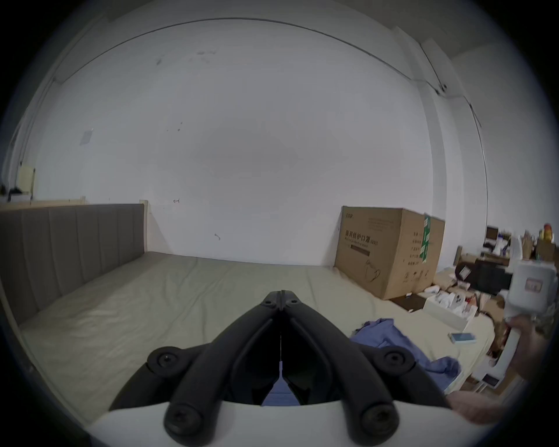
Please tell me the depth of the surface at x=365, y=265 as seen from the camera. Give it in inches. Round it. around 36 in
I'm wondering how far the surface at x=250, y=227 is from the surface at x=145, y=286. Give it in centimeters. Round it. around 77 cm
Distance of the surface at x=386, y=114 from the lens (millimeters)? around 1277 mm
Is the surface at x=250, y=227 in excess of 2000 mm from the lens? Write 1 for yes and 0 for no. 0
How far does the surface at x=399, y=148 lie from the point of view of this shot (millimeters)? around 1343 mm
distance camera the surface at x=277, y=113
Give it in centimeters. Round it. around 111 cm
